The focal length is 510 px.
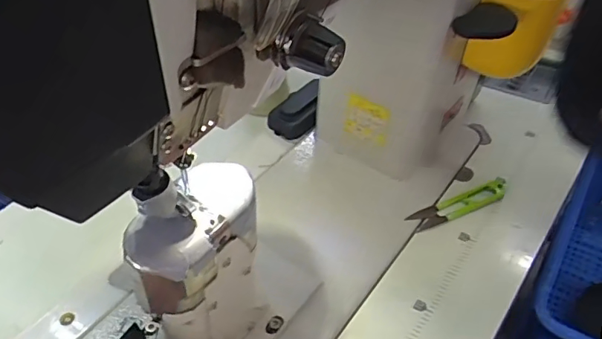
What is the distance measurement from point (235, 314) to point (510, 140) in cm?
39.8

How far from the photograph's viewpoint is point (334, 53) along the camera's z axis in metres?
0.23

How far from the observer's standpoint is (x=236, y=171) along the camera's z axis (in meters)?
0.35

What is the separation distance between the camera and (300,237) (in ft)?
1.74

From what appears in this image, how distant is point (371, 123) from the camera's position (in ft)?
1.80

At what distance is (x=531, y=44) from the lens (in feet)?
1.58

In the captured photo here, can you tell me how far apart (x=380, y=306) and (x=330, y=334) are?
54 millimetres

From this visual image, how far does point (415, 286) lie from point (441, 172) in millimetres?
156

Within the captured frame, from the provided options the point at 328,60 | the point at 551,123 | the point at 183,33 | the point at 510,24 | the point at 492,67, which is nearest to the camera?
the point at 183,33

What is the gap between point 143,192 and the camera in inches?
11.01

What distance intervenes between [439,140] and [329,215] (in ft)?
0.53

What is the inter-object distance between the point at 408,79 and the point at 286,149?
167 mm

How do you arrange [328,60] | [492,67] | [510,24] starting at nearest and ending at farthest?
1. [328,60]
2. [510,24]
3. [492,67]

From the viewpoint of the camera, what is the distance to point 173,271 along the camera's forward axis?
0.998ft

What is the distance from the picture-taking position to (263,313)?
0.45m

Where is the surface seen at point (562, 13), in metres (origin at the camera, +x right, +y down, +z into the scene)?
(0.235, -0.141, 0.460)

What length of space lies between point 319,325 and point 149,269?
20.6 cm

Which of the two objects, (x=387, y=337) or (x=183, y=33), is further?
(x=387, y=337)

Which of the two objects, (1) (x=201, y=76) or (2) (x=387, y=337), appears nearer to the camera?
(1) (x=201, y=76)

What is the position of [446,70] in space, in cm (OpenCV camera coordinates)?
(16.0, -10.9, 56.3)

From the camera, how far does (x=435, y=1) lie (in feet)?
1.43

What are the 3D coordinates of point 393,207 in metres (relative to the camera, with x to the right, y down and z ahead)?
(0.101, 0.042, 0.558)

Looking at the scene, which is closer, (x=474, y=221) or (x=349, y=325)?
(x=349, y=325)
